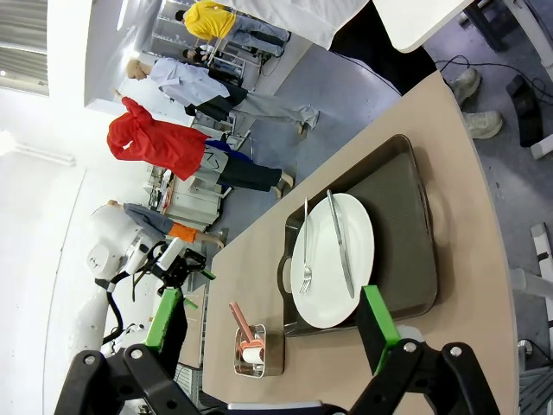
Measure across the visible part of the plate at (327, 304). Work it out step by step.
True size ≈ 25.5 cm
Edge pixels: (320, 328), (344, 193)
Size in the image = sqrt((344 - 320)^2 + (328 - 193)^2) = 137 px
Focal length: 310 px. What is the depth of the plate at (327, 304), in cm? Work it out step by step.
Distance from the camera = focal length * true size / size in the image = 310 * 25.5 / 137 = 57.7 cm
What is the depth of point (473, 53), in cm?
121.6
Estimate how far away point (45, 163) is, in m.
4.485
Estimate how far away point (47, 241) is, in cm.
411.0
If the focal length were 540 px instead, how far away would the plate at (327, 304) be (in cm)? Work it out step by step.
Distance from the camera = focal length * true size / size in the image = 540 * 25.5 / 137 = 100.5 cm
